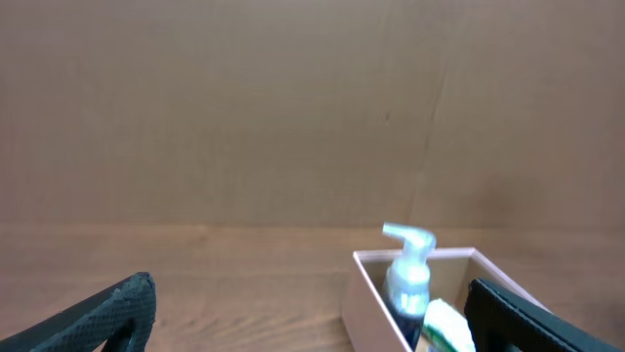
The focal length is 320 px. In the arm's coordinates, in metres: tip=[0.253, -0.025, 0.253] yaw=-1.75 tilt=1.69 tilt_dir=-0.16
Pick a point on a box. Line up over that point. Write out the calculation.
Box: at (459, 264)
Going straight down, the gripper lands: below the image
Gap right in the image ≈ 0.232 m
Gap up in the image ≈ 0.306 m
Image right, in the arm's axes = (cos(yaw), sin(yaw)) = (cos(-1.75), sin(-1.75)) = (-0.178, -0.984)
Image up, in the arm's axes = (-sin(yaw), cos(yaw)) = (0.984, -0.178)
Move = gap right × image right + gap up × image up = 0.232 × (-0.178, -0.984) + 0.306 × (0.984, -0.178) = (0.260, -0.283) m
Target = tip + move = (0.253, -0.025) + (0.260, -0.283) = (0.513, -0.308) m
Distance to move = √(0.260² + (-0.283)²) = 0.384 m
Already lined up (within 0.02 m)? 0.384 ≥ 0.02, so no
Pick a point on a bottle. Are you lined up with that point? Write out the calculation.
Bottle: at (406, 283)
Going straight down, the gripper lands: below the image
Gap right in the image ≈ 0.116 m
Gap up in the image ≈ 0.199 m
Image right, in the arm's axes = (cos(yaw), sin(yaw)) = (cos(-1.75), sin(-1.75)) = (-0.178, -0.984)
Image up, in the arm's axes = (-sin(yaw), cos(yaw)) = (0.984, -0.178)
Move = gap right × image right + gap up × image up = 0.116 × (-0.178, -0.984) + 0.199 × (0.984, -0.178) = (0.175, -0.150) m
Target = tip + move = (0.253, -0.025) + (0.175, -0.150) = (0.428, -0.175) m
Distance to move = √(0.175² + (-0.150)²) = 0.230 m
Lined up (within 0.02 m)? 0.230 ≥ 0.02, so no
